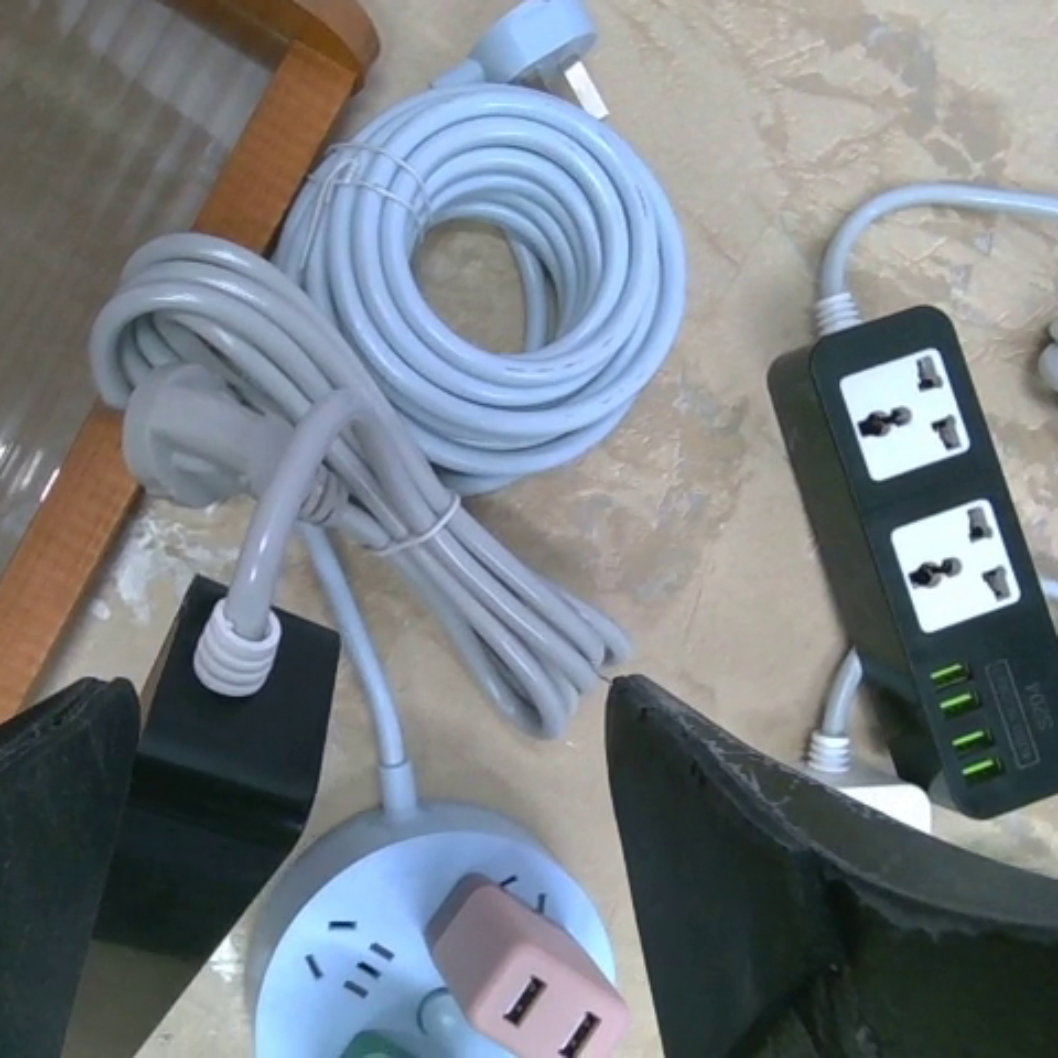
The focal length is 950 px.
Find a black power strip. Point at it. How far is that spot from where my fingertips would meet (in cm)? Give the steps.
Where the fingertips would meet: at (367, 699), depth: about 14.8 cm
Black power strip: at (893, 452), depth: about 29.1 cm
Forward = object depth - fingertip depth = 29.1 - 14.8 = 14.3 cm
Right of the fingertips: about 15.5 cm
Down from the fingertips: about -5.1 cm
Distance = sqrt(forward^2 + right^2 + down^2) = sqrt(14.3^2 + 15.5^2 + (-5.1)^2) = 21.7 cm
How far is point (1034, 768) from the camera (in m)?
0.291
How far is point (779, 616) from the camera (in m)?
0.325
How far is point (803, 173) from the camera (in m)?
0.321
